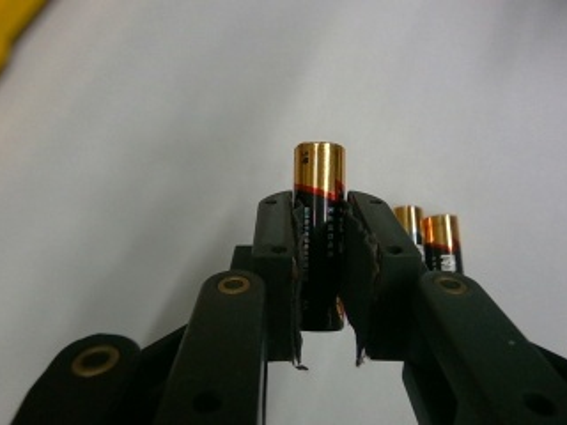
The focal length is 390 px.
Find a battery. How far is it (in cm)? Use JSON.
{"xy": [318, 154], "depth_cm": 10.1}
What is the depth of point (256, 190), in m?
0.170
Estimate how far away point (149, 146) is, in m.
0.174
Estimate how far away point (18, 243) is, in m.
0.157
